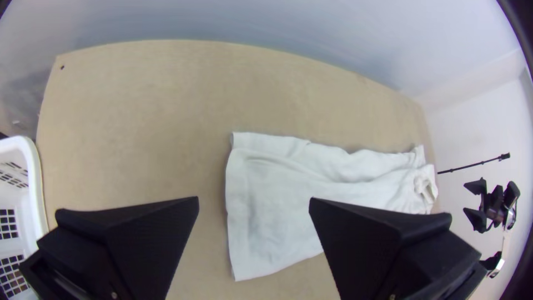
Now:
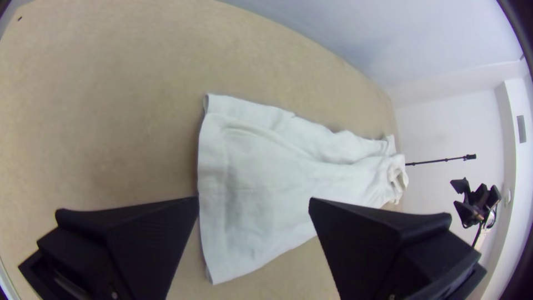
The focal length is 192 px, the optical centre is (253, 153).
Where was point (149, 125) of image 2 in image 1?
[188, 159]
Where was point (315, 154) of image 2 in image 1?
[330, 175]
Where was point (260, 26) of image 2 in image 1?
[277, 61]
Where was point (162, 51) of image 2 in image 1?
[193, 98]
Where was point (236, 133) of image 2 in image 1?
[257, 162]
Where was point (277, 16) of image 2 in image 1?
[298, 40]
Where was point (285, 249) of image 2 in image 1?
[301, 257]
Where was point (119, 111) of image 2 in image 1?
[164, 149]
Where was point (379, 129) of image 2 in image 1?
[408, 140]
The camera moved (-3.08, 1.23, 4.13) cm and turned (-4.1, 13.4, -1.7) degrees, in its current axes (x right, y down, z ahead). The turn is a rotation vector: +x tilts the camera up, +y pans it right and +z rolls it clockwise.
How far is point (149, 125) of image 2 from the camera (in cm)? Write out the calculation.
Same point in image 1: (188, 159)
Lens distortion: too large to triangulate
Estimated depth ≈ 13.4 cm
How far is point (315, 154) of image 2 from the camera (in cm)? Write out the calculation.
Same point in image 1: (330, 175)
Lens distortion: too large to triangulate
Estimated depth ≈ 23.2 cm
